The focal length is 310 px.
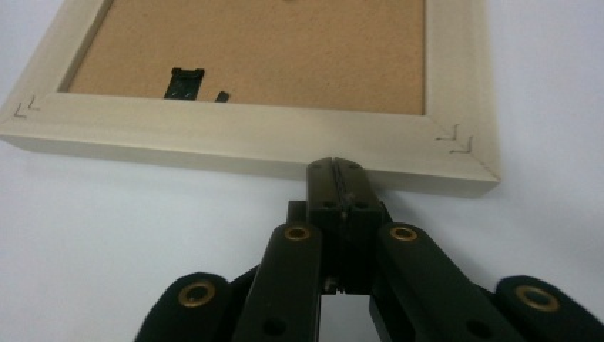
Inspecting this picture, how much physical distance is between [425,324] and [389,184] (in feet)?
0.20

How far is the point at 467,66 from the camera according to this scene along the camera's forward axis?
0.426 ft

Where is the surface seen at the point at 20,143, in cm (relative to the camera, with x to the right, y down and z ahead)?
(-12.6, -1.2, 13.8)

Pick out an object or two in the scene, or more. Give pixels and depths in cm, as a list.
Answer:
- backing board (272, 43): 14.6 cm
- small black clip (184, 84): 13.6 cm

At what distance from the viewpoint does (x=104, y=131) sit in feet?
0.42

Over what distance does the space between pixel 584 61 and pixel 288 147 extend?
0.441 feet

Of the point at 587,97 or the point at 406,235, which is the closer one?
the point at 406,235

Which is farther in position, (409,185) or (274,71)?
(274,71)

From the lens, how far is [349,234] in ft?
0.25

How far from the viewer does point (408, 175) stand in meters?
0.10

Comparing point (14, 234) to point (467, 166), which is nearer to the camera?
point (467, 166)

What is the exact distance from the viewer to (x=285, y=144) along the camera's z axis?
10.3 centimetres

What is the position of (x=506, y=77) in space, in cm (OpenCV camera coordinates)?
(8.9, -4.0, 13.3)

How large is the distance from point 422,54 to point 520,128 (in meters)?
0.05

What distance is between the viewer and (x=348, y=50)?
0.457ft

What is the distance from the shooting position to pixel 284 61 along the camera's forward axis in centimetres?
13.9

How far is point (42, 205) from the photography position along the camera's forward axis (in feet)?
0.45

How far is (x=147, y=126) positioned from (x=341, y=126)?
7.5cm
